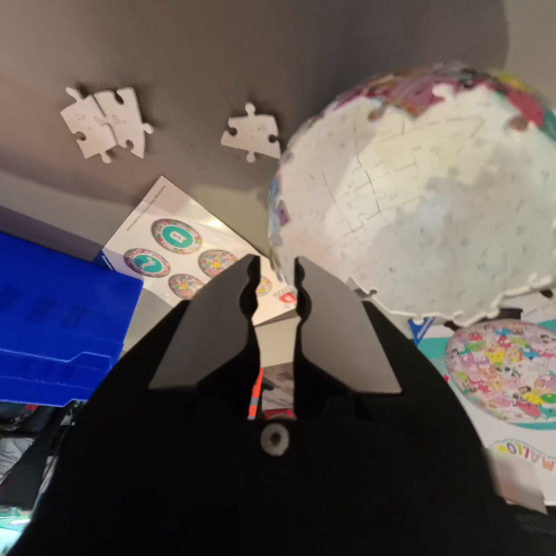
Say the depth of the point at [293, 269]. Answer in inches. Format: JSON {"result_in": 5.0}
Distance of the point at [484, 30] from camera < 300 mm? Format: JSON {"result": true}
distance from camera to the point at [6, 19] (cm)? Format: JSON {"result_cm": 11.5}
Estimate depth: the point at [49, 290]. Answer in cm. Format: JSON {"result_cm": 21.0}
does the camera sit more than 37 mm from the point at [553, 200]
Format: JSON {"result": true}
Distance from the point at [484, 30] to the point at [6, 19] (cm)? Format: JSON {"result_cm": 23.7}
